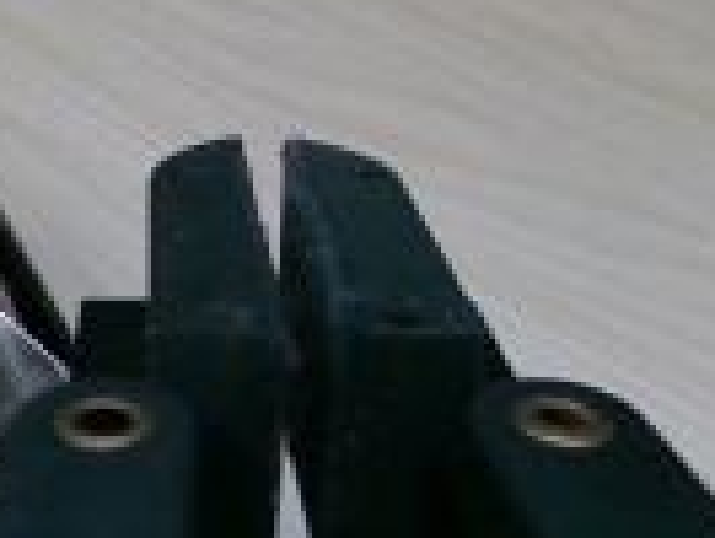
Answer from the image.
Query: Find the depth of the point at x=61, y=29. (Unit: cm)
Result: The camera is 37.9 centimetres from the point at x=61, y=29.
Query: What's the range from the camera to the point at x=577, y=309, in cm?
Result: 32.1 centimetres.
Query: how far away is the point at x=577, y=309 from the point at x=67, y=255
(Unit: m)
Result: My estimate is 0.139 metres.
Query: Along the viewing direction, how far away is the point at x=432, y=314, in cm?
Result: That's 8.0 centimetres.
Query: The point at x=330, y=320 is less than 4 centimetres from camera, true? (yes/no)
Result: no
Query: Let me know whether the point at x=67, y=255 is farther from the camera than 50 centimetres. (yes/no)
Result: no
